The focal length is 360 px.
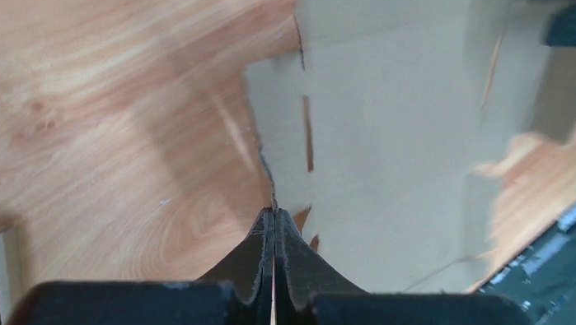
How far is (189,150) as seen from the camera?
0.707 feet

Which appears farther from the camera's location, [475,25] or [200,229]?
[475,25]

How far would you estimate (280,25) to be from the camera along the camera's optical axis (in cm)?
23.2

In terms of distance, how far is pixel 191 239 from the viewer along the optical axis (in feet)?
0.714

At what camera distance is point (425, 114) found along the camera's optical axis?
0.875ft

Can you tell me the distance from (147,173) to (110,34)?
8.1cm

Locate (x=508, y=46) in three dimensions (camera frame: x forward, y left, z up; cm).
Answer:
(28.3, -17.1, 9.0)

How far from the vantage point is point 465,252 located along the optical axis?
292 mm

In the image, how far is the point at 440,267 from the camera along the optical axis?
0.286 meters

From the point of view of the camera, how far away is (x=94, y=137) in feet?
0.650

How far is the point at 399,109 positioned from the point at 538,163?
0.494 ft

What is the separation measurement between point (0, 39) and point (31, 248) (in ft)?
0.371

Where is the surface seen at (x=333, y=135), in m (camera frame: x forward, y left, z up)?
(0.244, -0.031, 0.018)

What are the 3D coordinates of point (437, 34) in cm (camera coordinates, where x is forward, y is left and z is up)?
(26.8, -11.0, 9.5)

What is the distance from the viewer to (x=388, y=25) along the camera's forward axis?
0.256 meters

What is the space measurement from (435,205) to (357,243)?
0.240 ft

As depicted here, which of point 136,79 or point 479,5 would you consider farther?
point 479,5

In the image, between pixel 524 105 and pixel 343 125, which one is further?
pixel 524 105

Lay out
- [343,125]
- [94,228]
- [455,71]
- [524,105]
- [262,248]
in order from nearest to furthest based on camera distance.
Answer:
[262,248]
[94,228]
[343,125]
[455,71]
[524,105]

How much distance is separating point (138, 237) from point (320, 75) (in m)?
0.155

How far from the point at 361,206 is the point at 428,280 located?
9.2cm

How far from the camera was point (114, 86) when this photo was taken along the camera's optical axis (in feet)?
0.659

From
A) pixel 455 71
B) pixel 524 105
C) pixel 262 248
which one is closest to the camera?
pixel 262 248
